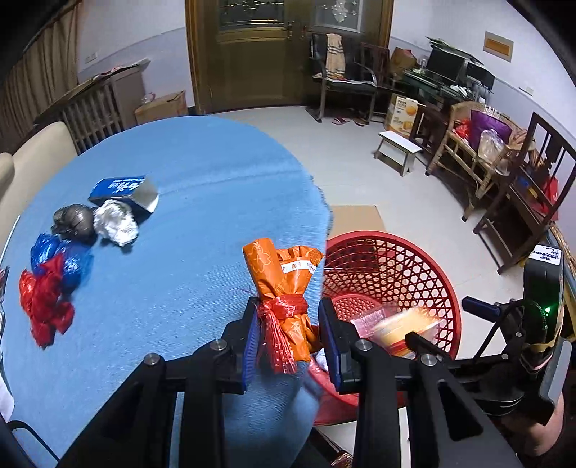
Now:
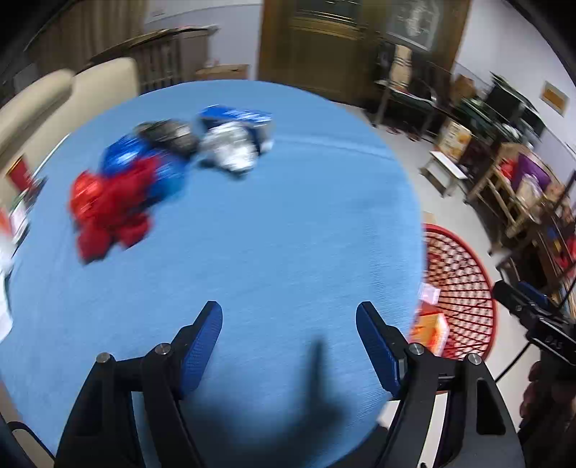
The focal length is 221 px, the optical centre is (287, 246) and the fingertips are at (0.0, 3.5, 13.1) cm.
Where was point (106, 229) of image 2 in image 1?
[44, 323]
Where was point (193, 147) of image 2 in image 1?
[91, 229]
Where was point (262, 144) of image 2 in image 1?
[147, 206]
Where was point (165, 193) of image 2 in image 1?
[78, 279]
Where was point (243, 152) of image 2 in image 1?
[124, 225]
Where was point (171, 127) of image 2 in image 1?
[71, 215]
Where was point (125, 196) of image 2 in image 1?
[46, 296]
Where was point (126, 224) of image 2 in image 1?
[56, 316]
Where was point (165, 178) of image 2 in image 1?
[72, 270]
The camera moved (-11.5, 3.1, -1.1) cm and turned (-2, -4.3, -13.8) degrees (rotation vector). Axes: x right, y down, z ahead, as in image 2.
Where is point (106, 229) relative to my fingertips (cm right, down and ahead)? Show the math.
Match in image 1: (44, 323)
Lens distortion: too large to triangulate
Estimated depth ≈ 15.9 cm
Right of the camera ≈ -17.2 cm
Down from the camera ≈ -1.7 cm
Offset = (right, down, depth) - fingertips = (-17.2, -1.7, 15.9) - (0.0, 3.5, 13.1) = (-17.2, -5.2, 2.8) cm
Would the fingertips close on that exact spot? no
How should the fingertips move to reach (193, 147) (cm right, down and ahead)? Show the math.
Match in image 1: (91, 229)
Lens distortion: too large to triangulate
Estimated depth ≈ 24.5 cm
Right of the camera ≈ -11.9 cm
Down from the camera ≈ -12.8 cm
Offset = (right, down, depth) - fingertips = (-11.9, -12.8, 24.5) - (0.0, 3.5, 13.1) = (-11.9, -16.3, 11.4) cm
Would the fingertips close on that exact spot? no
